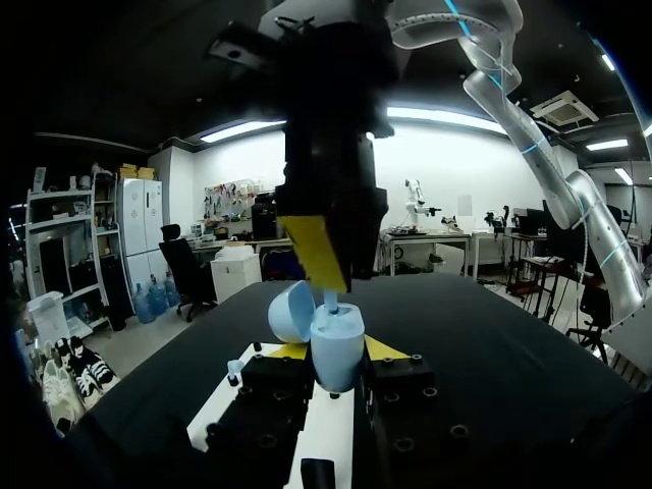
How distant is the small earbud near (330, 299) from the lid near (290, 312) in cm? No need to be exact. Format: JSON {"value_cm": 2}
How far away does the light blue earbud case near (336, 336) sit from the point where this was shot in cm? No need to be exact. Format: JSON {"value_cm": 9}
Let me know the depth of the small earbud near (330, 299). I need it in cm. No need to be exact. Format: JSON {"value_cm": 10}
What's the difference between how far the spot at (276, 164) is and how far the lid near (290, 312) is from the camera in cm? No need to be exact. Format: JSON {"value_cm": 292}
